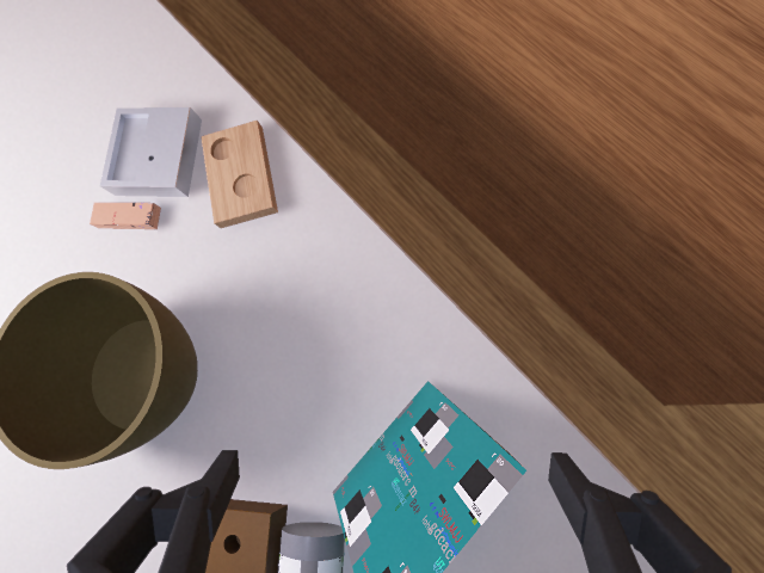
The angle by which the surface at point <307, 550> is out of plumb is 84 degrees.
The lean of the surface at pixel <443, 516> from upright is 29 degrees.
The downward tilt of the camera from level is 74 degrees.
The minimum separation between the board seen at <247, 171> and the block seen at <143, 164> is 0.4 inches.
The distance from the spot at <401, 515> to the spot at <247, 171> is 12.3 inches.
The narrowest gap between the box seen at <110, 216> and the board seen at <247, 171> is 2.1 inches.
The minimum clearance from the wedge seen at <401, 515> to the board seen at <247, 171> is 7.8 inches.
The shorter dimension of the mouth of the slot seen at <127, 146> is 1.1 inches.
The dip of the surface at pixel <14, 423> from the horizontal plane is 87 degrees.
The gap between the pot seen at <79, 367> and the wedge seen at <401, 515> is 5.3 inches.
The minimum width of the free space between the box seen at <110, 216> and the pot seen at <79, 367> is 2.8 inches.
